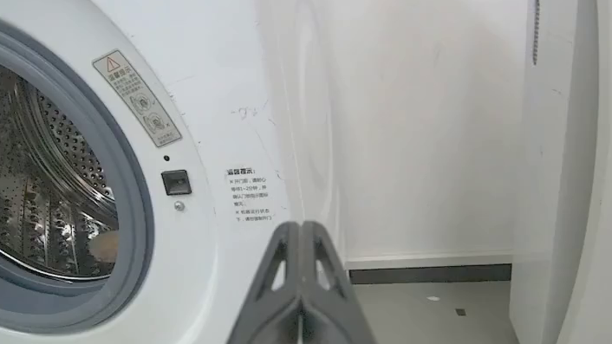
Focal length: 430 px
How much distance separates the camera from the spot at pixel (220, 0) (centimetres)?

Depth: 28.9 centimeters.

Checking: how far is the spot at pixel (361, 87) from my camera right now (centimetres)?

81.9 centimeters.

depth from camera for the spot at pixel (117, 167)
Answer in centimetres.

It's roughly 36.1 centimeters from the lens.

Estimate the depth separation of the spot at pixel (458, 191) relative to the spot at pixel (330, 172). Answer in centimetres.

About 17.2 centimeters.

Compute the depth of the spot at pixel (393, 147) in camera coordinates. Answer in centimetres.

The depth is 85.0 centimeters.

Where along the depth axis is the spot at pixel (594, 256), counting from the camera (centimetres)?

I'd estimate 48.5 centimeters.

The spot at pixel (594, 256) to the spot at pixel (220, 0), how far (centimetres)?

Just about 48.1 centimeters.

